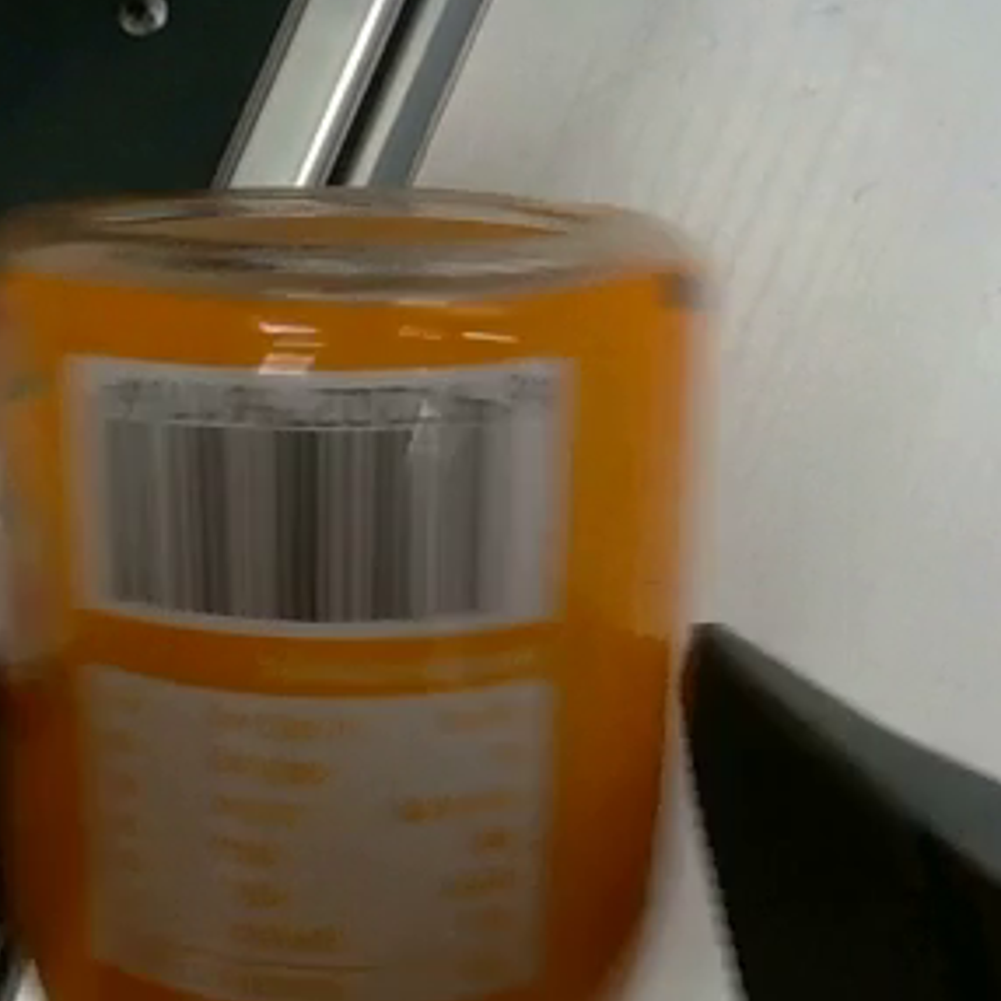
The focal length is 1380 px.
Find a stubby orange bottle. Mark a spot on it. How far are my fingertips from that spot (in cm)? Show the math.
Where the fingertips would meet: pixel (358, 628), depth: about 14.9 cm
Stubby orange bottle: pixel (337, 442), depth: about 9.4 cm
Ahead = object depth - fingertip depth = 9.4 - 14.9 = -5.5 cm
Right of the fingertips: about -0.1 cm
Down from the fingertips: about -1.9 cm
Distance = sqrt(ahead^2 + right^2 + down^2) = sqrt((-5.5)^2 + (-0.1)^2 + (-1.9)^2) = 5.8 cm
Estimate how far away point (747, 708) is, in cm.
12.4
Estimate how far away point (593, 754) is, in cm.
10.8
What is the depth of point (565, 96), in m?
0.165
